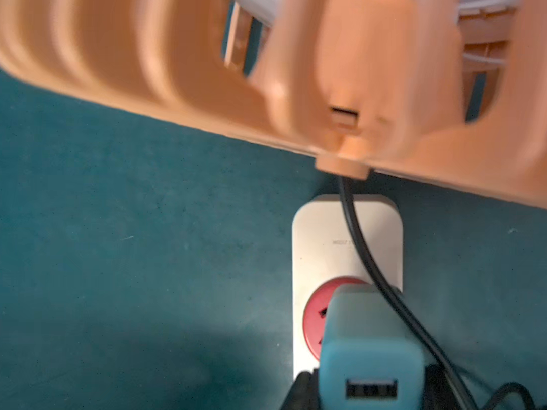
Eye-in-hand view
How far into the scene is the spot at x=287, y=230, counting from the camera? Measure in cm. The depth is 17.1 centimetres.
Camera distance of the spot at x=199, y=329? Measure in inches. The spot at x=199, y=329 sits about 7.3 inches away.
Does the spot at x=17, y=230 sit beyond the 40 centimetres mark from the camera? no
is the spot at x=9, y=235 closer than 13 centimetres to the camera no
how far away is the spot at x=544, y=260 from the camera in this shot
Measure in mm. Maybe 136 millimetres.
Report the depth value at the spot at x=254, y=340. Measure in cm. I'd say 17.8 centimetres.
